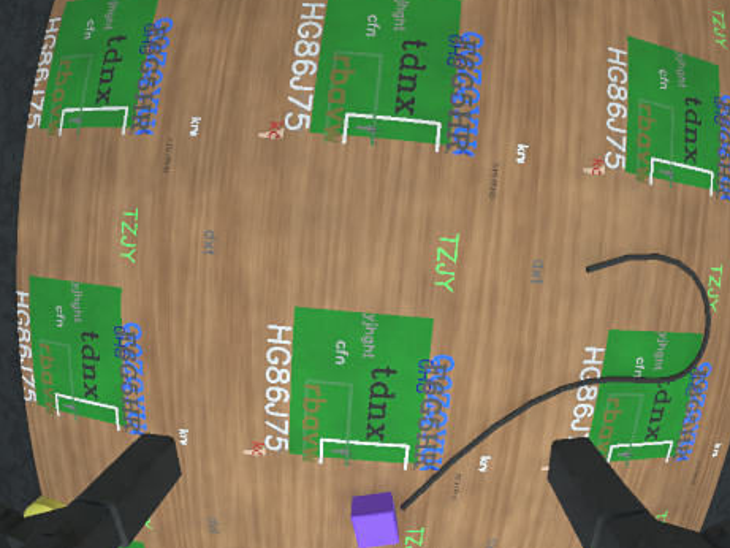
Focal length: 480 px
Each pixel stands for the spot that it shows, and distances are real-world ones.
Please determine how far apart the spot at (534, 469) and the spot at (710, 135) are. 14.7in.
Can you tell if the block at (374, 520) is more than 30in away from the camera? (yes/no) No.
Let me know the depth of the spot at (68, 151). 15.1in.
